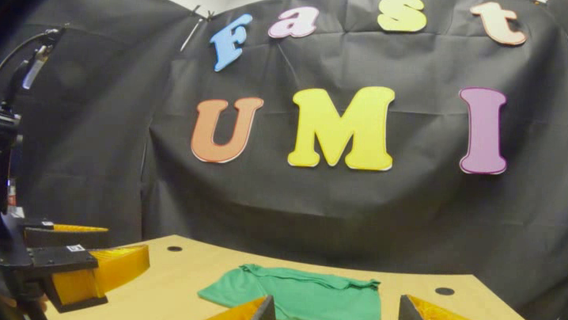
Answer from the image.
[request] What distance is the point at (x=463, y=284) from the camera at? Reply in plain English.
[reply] 49 centimeters or so.
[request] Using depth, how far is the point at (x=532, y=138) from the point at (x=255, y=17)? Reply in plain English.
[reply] It's about 133 centimeters.
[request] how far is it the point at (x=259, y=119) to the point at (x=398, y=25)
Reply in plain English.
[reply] My estimate is 68 centimeters.
